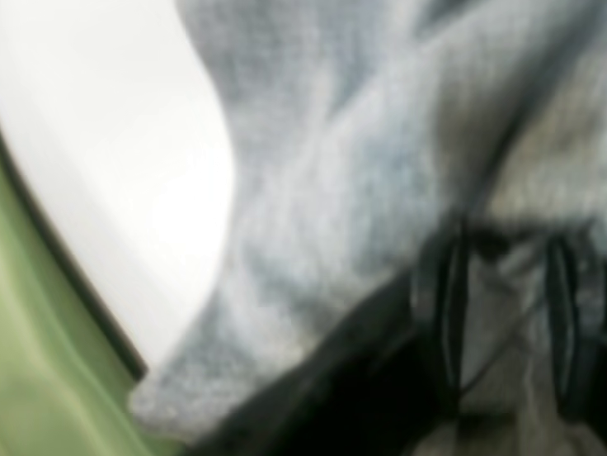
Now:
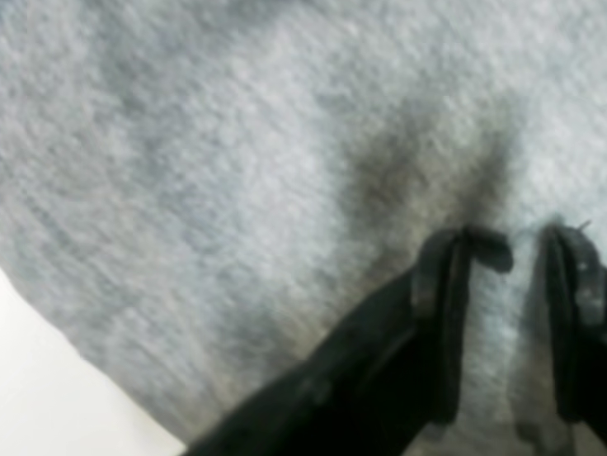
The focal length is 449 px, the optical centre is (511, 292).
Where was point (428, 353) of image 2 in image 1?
on the gripper
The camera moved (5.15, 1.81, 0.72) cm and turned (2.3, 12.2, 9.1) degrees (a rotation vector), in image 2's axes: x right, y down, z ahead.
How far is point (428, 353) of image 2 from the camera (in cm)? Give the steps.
Same point in image 1: it moves with the camera, so can't triangulate
Depth ≈ 8.5 cm
